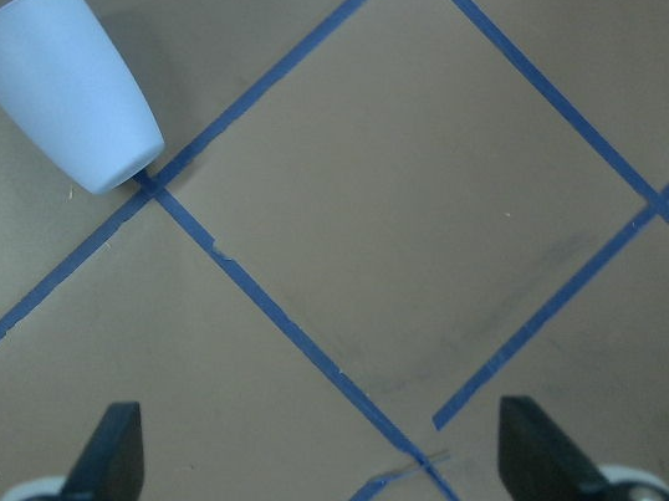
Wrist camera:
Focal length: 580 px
Centering the tool tip on the cup seen at (x=42, y=54) calls for a sideways translation of 14 cm left.
Along the gripper's pointing direction, the cup seen at (x=42, y=54) lies ahead of the fingertips by 17 cm.
In the tool frame, the up-or-down offset from the tool line to the cup seen at (x=42, y=54) is 12 cm up.
